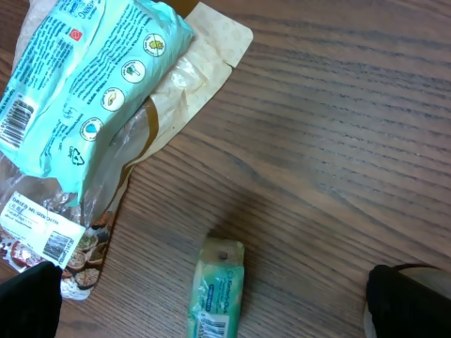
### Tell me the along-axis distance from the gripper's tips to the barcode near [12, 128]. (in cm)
approx. 8.6 cm

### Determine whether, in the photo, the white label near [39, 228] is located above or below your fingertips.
above

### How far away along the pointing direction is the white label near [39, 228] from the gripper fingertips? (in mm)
approx. 85 mm

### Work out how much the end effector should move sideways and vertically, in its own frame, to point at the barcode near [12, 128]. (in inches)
left by 4.5 in, up by 0.9 in

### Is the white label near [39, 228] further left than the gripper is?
yep

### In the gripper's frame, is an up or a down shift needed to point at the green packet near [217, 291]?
down

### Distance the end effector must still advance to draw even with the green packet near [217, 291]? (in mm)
approx. 44 mm

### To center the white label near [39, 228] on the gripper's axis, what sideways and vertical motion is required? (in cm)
left by 11.5 cm, down by 4.3 cm

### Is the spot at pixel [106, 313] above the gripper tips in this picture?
nope

